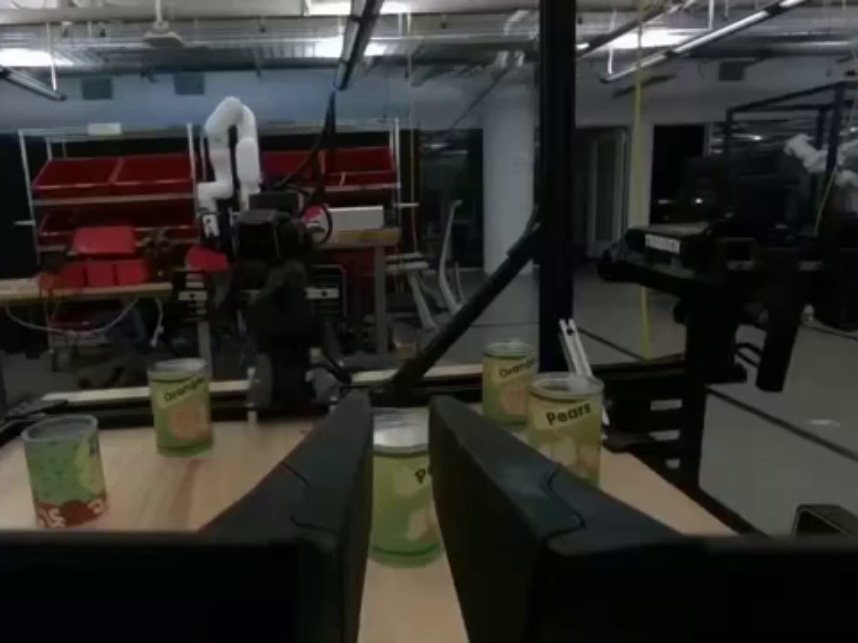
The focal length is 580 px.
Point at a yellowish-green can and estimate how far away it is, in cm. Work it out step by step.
Pixel: (403, 534)
Endpoints: (405, 422), (405, 565)
Apparent size = 565 − 422 = 143 px
Actual size ≈ 10.8 cm
Depth = focal length × actual size ÷ apparent size = 580 × 10.8 ÷ 143 = 43.8 cm
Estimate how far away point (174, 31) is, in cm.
422.6
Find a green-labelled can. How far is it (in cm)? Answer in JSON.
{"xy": [61, 440], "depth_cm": 51.8}
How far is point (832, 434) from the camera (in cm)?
273.2
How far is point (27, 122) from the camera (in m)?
4.684
